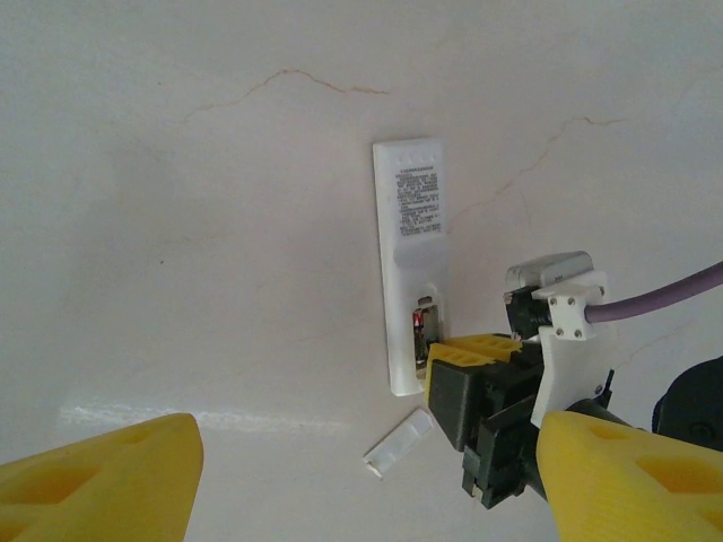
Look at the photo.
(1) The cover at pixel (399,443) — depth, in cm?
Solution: 35.0 centimeters
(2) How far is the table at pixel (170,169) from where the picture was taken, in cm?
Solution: 24.0 centimeters
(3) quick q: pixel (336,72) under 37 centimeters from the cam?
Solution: yes
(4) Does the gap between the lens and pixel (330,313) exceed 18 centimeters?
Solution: yes
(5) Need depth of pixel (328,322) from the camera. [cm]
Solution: 30.1 centimeters
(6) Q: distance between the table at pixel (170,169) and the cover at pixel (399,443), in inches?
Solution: 10.2 inches
